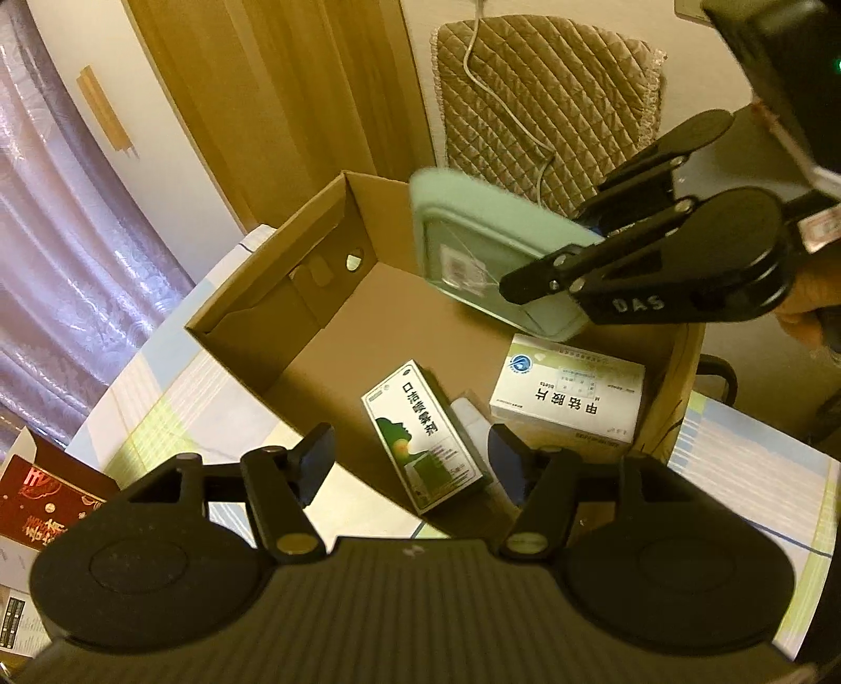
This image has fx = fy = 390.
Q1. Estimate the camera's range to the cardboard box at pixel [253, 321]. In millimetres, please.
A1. Its depth is about 338 millimetres.

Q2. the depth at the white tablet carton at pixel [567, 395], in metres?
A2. Its depth is about 0.295 metres.

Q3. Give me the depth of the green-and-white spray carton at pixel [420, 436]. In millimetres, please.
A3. Close to 288 millimetres.

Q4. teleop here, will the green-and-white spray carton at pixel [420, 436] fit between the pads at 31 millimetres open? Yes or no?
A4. no

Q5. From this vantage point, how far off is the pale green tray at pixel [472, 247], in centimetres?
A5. Maybe 20.7 centimetres.

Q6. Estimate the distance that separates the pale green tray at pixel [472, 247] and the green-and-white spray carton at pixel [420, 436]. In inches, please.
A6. About 5.9 inches apart.

